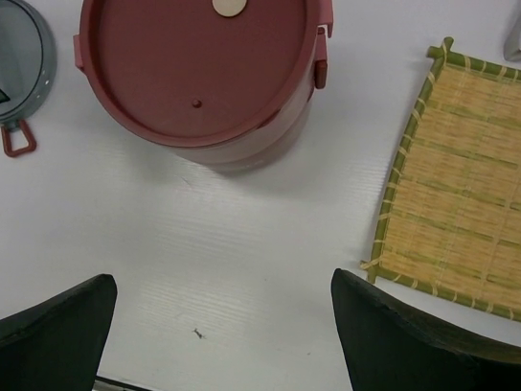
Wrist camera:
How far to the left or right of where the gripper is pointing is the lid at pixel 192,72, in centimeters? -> left by 2.1
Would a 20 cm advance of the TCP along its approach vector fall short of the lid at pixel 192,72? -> no
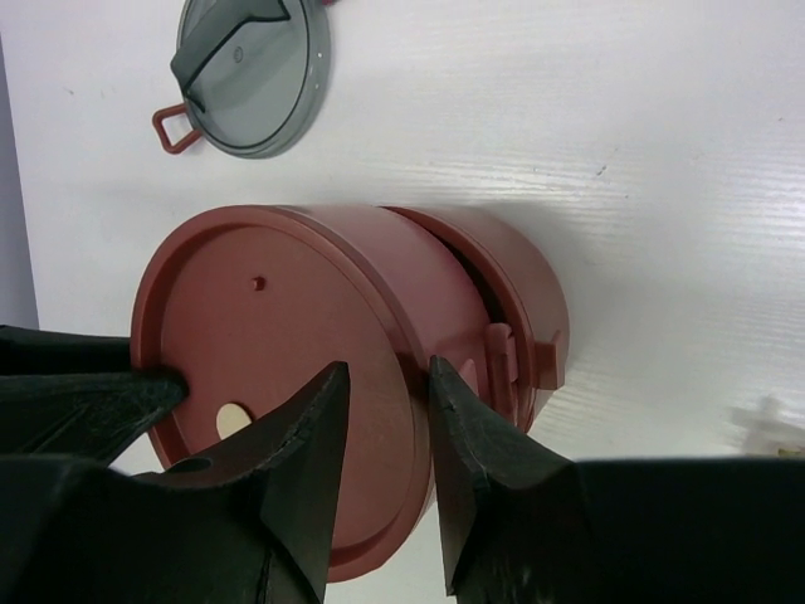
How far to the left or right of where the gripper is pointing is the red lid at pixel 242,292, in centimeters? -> left by 5.8
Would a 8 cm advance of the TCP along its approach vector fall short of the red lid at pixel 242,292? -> no
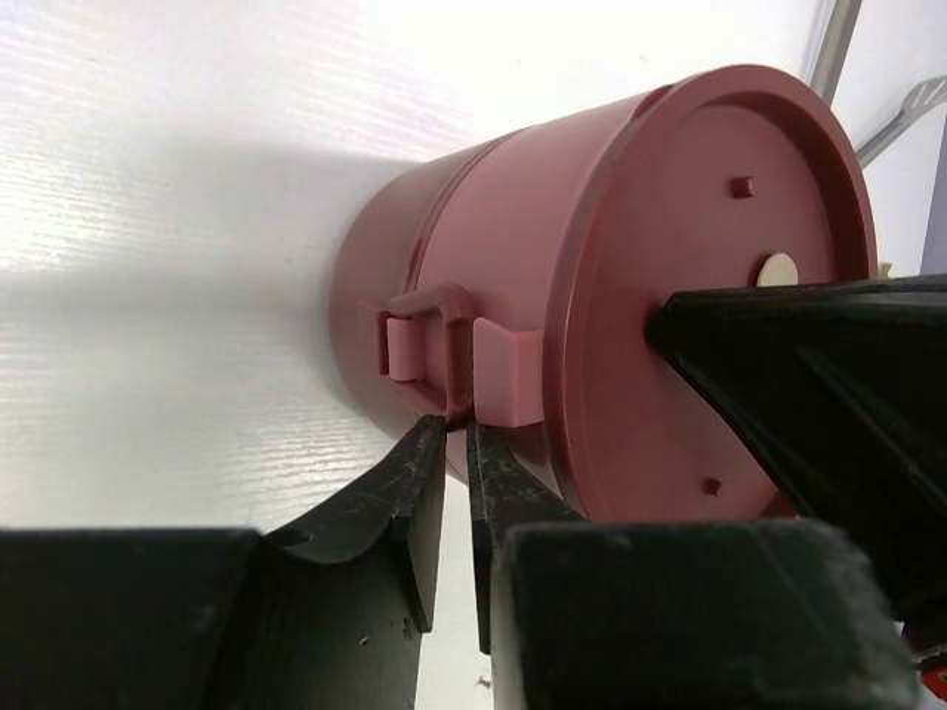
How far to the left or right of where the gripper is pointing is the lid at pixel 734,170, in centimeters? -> right by 7.6
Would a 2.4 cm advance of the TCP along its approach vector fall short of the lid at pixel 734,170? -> yes
